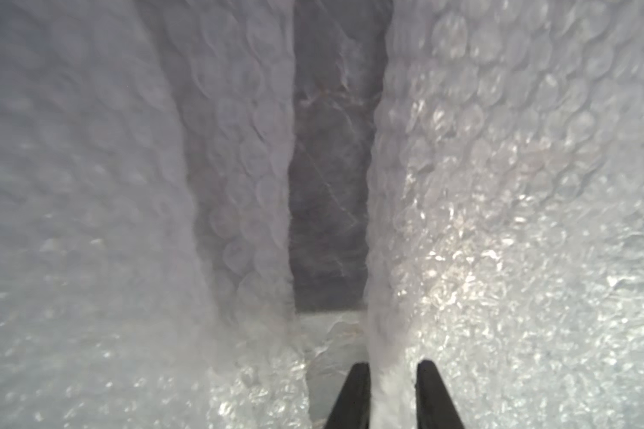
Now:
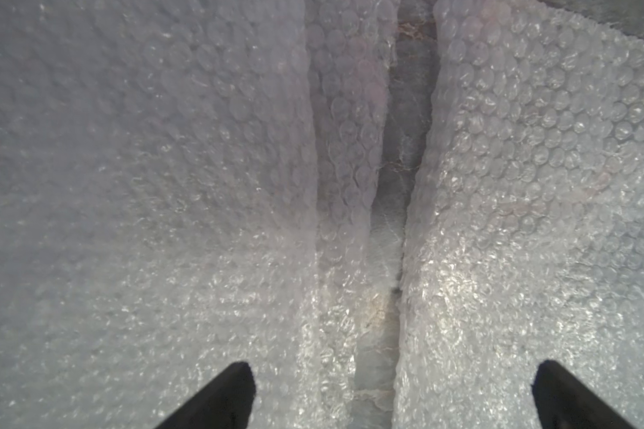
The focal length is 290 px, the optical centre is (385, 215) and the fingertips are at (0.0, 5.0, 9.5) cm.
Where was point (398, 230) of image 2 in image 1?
[354, 206]
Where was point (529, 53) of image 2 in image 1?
out of view
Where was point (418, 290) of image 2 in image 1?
[391, 303]
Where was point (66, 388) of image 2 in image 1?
out of view
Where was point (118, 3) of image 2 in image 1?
out of view
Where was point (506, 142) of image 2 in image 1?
[537, 35]
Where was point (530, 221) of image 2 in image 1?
[573, 179]
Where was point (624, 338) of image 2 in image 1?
out of view
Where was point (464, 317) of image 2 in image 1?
[465, 331]
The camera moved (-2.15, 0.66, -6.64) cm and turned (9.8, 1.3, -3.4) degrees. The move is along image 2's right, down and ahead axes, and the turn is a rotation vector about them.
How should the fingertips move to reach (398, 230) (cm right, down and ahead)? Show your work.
In image 1: (354, 206)
Lens distortion: small
Corrected for the turn = (354, 206) rotated by (-9.8, -1.3, 3.4) degrees = (346, 254)
Disparity in x = 346 - 398 = -52 px
Pixels from centre = 346 - 385 = -39 px
Depth = (focal length * move right - pixels from centre * move ahead) / disparity = (290 * (-2.15) - (-39) * (-6.64)) / (-52) = (-623.5 - 258.96) / (-52) = -882.46 / (-52) = 17.0 cm
Right of the camera = (x - centre x) * depth / focal length = (398 - 385) * 17.0 / 290 = 0.8 cm
Down from the camera = (y - centre y) * depth / focal length = (230 - 215) * 17.0 / 290 = 0.9 cm
From the fingertips = (right, down, depth) - fingertips = (0.8, 0.9, 17.0) - (0.0, 5.0, 9.5) = (0.8, -4.1, 7.5) cm
Would closing now pinch that exact spot? no
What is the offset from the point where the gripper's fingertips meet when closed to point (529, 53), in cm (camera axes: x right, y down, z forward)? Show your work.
In image 1: out of view, so can't triangulate
Depth ≈ 15.6 cm
Right of the camera ≈ 7.7 cm
Down from the camera ≈ -8.2 cm
From the fingertips = (right, down, depth) - fingertips = (7.7, -8.2, 15.6) - (0.0, 5.0, 9.5) = (7.7, -13.2, 6.1) cm
Would closing now pinch that exact spot? no
